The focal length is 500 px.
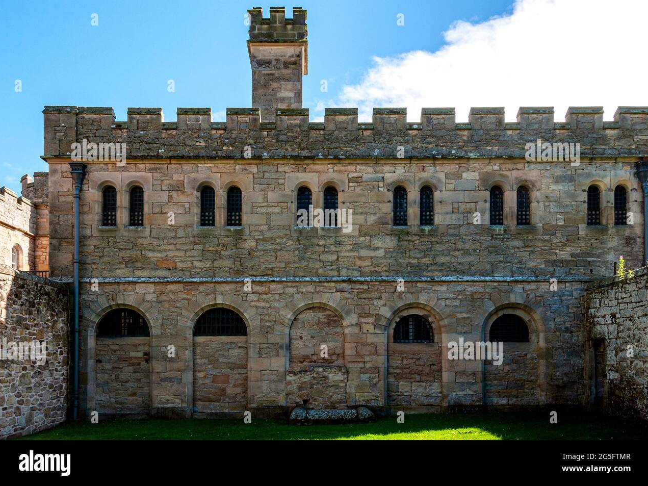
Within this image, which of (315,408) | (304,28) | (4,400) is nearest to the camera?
(4,400)

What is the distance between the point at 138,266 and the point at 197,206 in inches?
97.8

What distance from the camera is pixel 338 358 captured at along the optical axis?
48.5 feet

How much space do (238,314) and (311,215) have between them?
3720 millimetres

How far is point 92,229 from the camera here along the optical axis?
1500 cm

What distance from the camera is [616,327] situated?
13.2 meters

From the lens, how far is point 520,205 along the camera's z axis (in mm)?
15468

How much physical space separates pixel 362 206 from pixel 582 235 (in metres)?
6.72

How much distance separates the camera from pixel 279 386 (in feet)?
47.7

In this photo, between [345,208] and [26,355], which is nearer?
[26,355]

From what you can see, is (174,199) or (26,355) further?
(174,199)

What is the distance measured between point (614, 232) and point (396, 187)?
670 centimetres

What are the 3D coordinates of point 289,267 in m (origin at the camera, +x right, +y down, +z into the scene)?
(-1.02, 0.73, 14.91)

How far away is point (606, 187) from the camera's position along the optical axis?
50.0 feet

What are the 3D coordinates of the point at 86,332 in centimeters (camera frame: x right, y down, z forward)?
(-693, 261, 1460)

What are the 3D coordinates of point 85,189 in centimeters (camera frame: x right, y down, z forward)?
(-721, -161, 1511)

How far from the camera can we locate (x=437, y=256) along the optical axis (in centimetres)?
1501

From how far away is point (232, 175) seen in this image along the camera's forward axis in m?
15.2

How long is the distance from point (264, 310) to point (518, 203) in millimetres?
8460

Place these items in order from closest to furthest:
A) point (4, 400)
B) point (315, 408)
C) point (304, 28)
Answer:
point (4, 400)
point (315, 408)
point (304, 28)

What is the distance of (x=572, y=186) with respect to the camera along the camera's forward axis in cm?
1524

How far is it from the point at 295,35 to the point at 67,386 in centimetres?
1422

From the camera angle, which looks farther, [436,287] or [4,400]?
[436,287]
